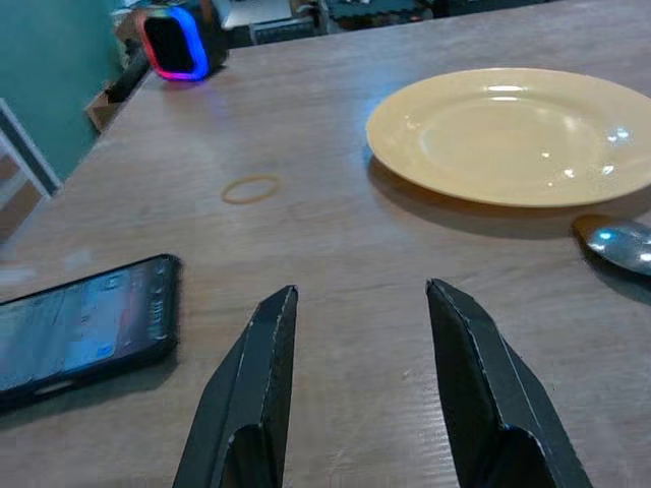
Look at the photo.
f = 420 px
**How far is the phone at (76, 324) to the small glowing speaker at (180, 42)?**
0.409 metres.

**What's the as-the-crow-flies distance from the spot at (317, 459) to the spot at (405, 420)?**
0.038 metres.

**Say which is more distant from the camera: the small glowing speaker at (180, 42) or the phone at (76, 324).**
The small glowing speaker.

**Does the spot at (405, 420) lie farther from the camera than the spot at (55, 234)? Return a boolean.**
False

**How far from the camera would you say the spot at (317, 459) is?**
0.159 metres.

